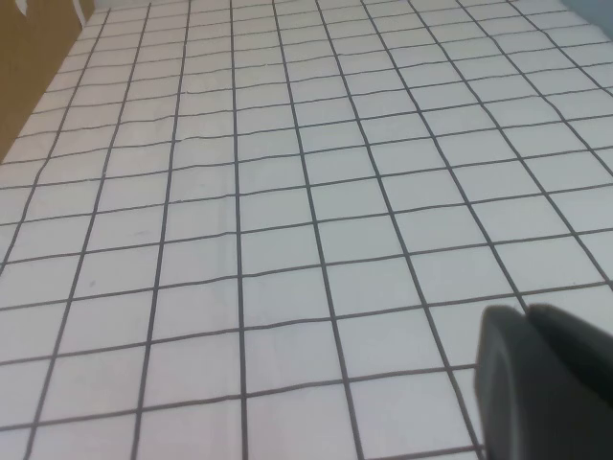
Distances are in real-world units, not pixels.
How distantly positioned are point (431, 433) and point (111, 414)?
0.145 m

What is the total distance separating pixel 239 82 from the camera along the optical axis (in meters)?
0.523

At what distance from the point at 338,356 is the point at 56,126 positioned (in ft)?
1.117

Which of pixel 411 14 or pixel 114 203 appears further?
pixel 411 14

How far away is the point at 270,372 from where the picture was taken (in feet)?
0.919

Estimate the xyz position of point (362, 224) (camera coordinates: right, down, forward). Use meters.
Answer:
(0.039, -0.007, 0.358)

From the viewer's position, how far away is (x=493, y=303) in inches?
11.86

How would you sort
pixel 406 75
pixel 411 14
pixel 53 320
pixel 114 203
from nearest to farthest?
pixel 53 320 → pixel 114 203 → pixel 406 75 → pixel 411 14

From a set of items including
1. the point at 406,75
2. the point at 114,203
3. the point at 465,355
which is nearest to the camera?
the point at 465,355

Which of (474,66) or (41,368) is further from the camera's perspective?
(474,66)

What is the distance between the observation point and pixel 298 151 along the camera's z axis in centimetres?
42.8

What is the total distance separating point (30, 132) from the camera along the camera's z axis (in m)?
0.486

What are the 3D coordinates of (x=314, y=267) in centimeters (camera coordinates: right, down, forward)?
(0.9, 1.8, 33.2)

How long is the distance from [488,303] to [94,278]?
22.3 centimetres

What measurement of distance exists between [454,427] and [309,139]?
0.827 ft

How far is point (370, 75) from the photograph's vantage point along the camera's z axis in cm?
51.2

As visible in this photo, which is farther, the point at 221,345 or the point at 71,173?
the point at 71,173

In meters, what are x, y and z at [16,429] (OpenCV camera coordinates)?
(-0.130, 0.089, 0.269)

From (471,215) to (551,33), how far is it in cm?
28.8

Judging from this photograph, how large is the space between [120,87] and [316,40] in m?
0.195

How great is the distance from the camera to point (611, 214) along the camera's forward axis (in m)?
0.346

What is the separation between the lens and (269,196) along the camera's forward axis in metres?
0.388

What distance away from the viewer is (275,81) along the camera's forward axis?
51.9cm
